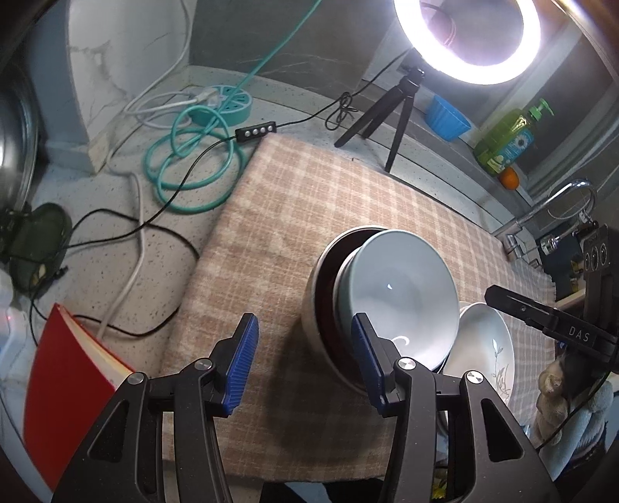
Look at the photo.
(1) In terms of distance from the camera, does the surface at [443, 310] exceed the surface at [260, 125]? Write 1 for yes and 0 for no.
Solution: 0
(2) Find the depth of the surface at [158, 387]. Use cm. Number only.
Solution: 6
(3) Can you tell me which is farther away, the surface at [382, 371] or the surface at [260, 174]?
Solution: surface at [260, 174]
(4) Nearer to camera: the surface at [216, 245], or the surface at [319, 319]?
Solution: surface at [319, 319]
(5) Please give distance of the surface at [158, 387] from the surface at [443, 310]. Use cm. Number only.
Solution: 20
